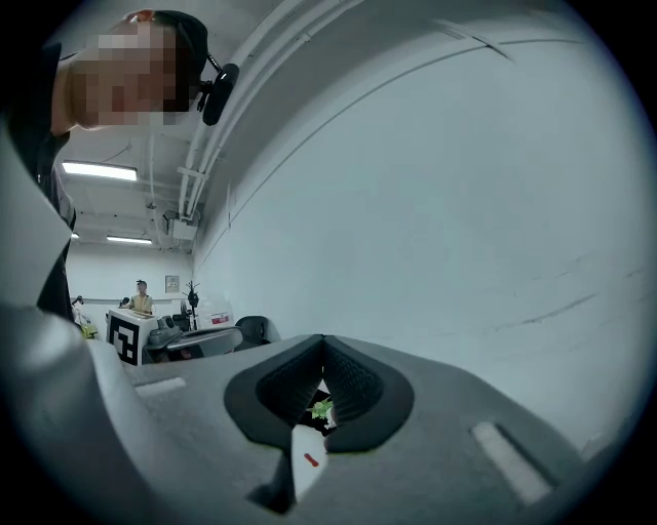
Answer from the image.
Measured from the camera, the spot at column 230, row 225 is 1.60 m away.
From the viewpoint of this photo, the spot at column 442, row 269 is 0.39 m away.
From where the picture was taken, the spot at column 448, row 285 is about 0.38 m away.
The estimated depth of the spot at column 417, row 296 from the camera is 0.44 m.
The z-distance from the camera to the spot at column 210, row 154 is 1.21 m.
